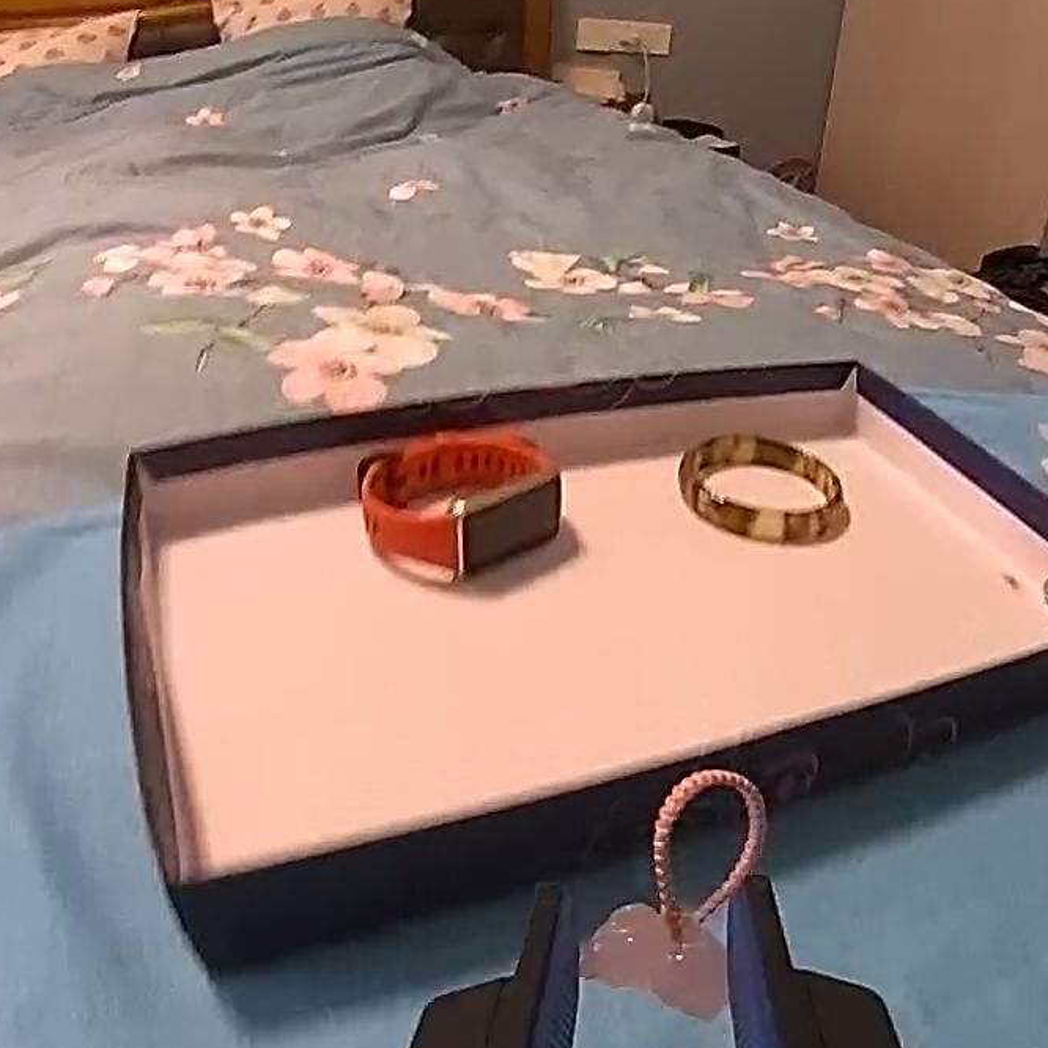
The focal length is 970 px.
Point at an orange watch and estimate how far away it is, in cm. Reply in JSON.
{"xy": [509, 512], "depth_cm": 29.7}
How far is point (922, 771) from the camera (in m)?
0.26
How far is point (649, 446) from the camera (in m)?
0.37
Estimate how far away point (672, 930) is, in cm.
13.3
